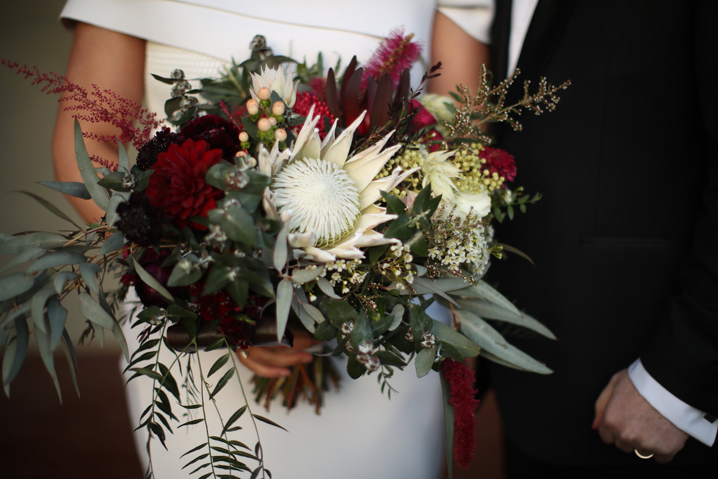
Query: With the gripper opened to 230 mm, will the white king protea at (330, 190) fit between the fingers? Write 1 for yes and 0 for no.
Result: 1
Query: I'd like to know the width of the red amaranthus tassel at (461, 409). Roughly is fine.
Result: 31 mm
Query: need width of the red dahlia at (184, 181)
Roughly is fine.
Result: 88 mm
